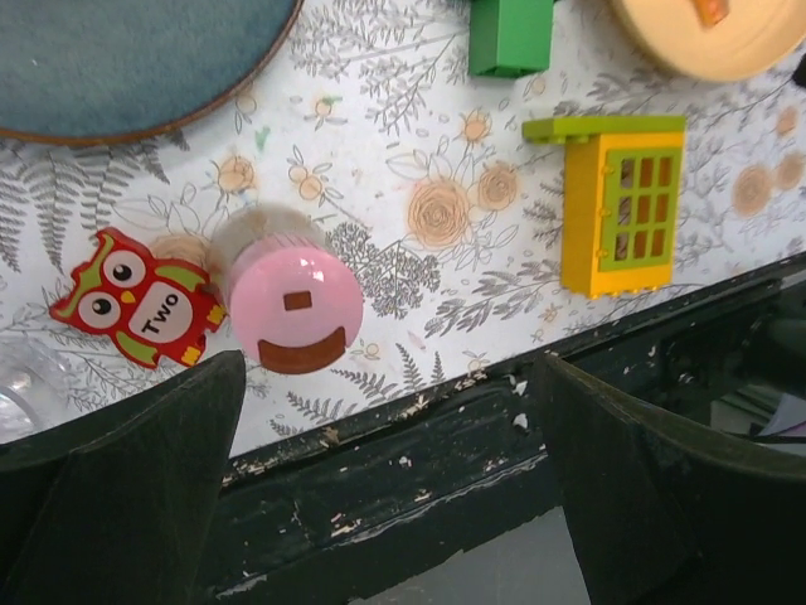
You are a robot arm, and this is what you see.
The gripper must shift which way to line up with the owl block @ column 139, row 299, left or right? Left.
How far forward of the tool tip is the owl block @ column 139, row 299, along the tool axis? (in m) 0.071 meters.
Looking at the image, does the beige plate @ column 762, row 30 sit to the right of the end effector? Yep.
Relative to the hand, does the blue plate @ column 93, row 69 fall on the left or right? Left.
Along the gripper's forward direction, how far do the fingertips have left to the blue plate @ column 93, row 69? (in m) 0.131 meters.
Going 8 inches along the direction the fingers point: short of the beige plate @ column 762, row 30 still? Yep.
